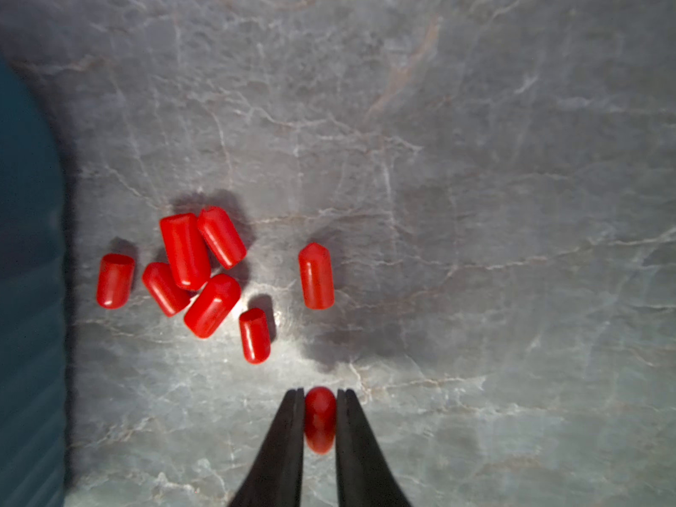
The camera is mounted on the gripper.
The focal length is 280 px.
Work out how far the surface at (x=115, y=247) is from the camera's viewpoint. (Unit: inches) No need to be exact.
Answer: 4 inches
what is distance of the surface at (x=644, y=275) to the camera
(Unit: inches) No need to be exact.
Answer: 4 inches
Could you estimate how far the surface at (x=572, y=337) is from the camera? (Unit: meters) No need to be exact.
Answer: 0.10 meters
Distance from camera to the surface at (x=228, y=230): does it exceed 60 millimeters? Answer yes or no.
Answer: yes
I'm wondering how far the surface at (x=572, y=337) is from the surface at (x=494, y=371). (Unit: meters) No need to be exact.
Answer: 0.03 meters
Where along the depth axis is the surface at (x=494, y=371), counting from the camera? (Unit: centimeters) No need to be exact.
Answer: 11 centimeters
